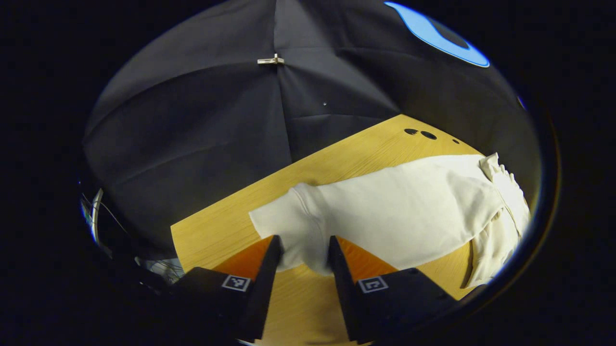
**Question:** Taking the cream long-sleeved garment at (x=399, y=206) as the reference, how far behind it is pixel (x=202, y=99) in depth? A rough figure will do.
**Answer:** Along the depth axis, pixel (x=202, y=99) lies beyond the cream long-sleeved garment at (x=399, y=206) by 18 cm.

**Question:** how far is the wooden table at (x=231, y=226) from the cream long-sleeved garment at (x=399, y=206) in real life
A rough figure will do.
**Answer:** A string stretched from the cream long-sleeved garment at (x=399, y=206) to the wooden table at (x=231, y=226) would measure 22 cm.

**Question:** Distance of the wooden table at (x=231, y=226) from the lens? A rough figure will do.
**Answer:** Along the camera's viewing axis, the wooden table at (x=231, y=226) is 17 cm out.

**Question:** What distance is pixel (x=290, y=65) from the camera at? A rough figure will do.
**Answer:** The z-distance from the camera to pixel (x=290, y=65) is 41 cm.

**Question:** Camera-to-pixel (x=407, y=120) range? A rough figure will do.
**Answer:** Seen from the camera, pixel (x=407, y=120) lies at a depth of 42 cm.

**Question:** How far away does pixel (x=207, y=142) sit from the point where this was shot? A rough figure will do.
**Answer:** Seen from the camera, pixel (x=207, y=142) lies at a depth of 44 cm.

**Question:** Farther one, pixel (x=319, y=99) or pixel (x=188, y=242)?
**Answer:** Depth comparison of pixel (x=319, y=99) and pixel (x=188, y=242): the farther is pixel (x=319, y=99).

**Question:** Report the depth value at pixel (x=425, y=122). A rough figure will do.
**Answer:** The estimated depth of pixel (x=425, y=122) from the camera is 40 cm.

